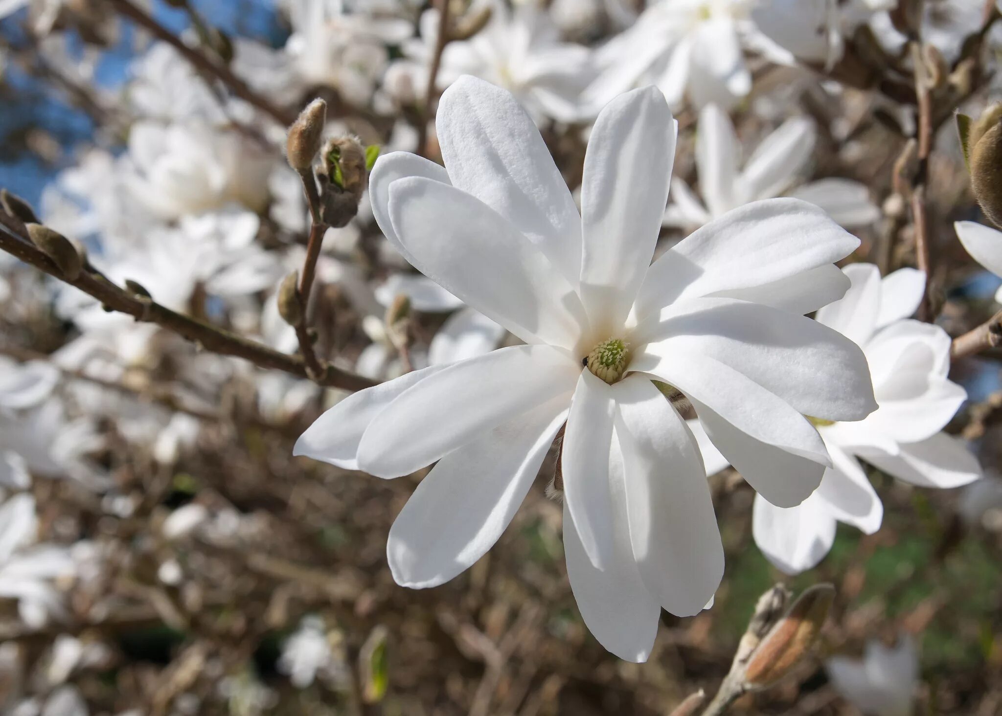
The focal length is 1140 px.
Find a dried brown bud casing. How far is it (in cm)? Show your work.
Location: (789, 638)
Edges: (749, 688), (831, 586)
Span in the image = sqrt((831 - 749)^2 + (688 - 586)^2) = 131 px
True span: about 2.8 cm
Distance = focal length * true span / span in the image = 1140 * 2.8 / 131 = 24.4 cm
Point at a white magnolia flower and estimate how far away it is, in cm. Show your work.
Location: (619, 342)
Edges: (471, 77), (703, 602)
Span in the image = sqrt((703 - 471)^2 + (602 - 77)^2) = 574 px
True span: about 10.5 cm
Distance = focal length * true span / span in the image = 1140 * 10.5 / 574 = 20.9 cm
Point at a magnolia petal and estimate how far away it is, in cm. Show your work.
Location: (623, 201)
Edges: (601, 329), (641, 89)
Span in the image = sqrt((641 - 601)^2 + (329 - 89)^2) = 243 px
True span: about 4.6 cm
Distance = focal length * true span / span in the image = 1140 * 4.6 / 243 = 21.6 cm
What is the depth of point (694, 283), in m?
0.213
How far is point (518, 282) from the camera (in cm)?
21.0
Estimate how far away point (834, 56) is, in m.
0.307
